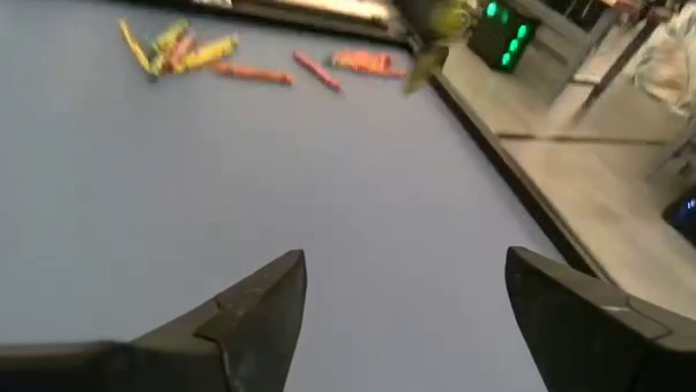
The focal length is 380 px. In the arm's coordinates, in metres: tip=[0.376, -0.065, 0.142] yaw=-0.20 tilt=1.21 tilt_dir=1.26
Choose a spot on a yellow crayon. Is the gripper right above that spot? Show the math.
Yellow crayon: at (140, 53)
Going straight down, the gripper lands: below the picture
Error right in the picture ≈ -0.222 m
Error up in the picture ≈ 0.324 m
Picture right, in the arm's axes = (cos(yaw), sin(yaw)) = (cos(-0.20), sin(-0.20)) = (0.980, -0.199)
Picture up, in the arm's axes = (-sin(yaw), cos(yaw)) = (0.199, 0.980)
Move = error right × picture right + error up × picture up = -0.222 × (0.980, -0.199) + 0.324 × (0.199, 0.980) = (-0.153, 0.362) m
Goal = tip + move = (0.376, -0.065) + (-0.153, 0.362) = (0.223, 0.297) m
Distance to move = √((-0.153)² + 0.362²) = 0.393 m
Lined up (within 0.02 m)? 0.393 ≥ 0.02, so no
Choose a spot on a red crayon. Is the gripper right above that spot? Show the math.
Red crayon: at (316, 69)
Going straight down, the gripper lands: below the picture
Error right in the picture ≈ -0.043 m
Error up in the picture ≈ 0.411 m
Picture right, in the arm's axes = (cos(yaw), sin(yaw)) = (cos(-0.20), sin(-0.20)) = (0.980, -0.199)
Picture up, in the arm's axes = (-sin(yaw), cos(yaw)) = (0.199, 0.980)
Move = error right × picture right + error up × picture up = -0.043 × (0.980, -0.199) + 0.411 × (0.199, 0.980) = (0.040, 0.411) m
Goal = tip + move = (0.376, -0.065) + (0.040, 0.411) = (0.416, 0.346) m
Distance to move = √(0.040² + 0.411²) = 0.413 m
Lined up (within 0.02 m)? 0.413 ≥ 0.02, so no
